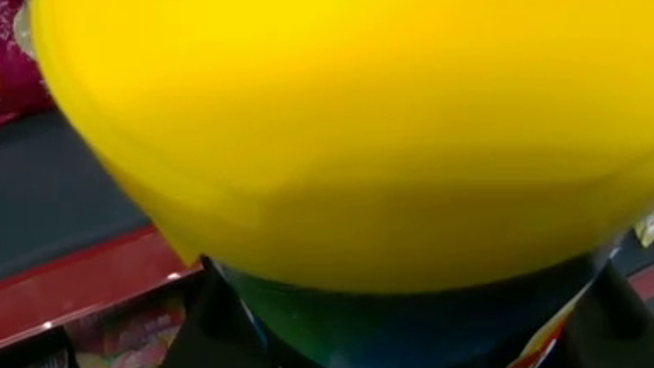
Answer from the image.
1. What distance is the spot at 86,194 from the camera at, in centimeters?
I'd estimate 37.7 cm.
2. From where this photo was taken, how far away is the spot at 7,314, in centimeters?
33.6 cm.
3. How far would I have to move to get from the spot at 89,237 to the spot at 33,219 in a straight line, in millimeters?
Roughly 51 mm.
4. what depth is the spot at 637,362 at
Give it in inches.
It's 2.7 in away.
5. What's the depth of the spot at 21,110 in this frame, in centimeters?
Depth: 45.5 cm.
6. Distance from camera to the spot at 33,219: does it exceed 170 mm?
yes
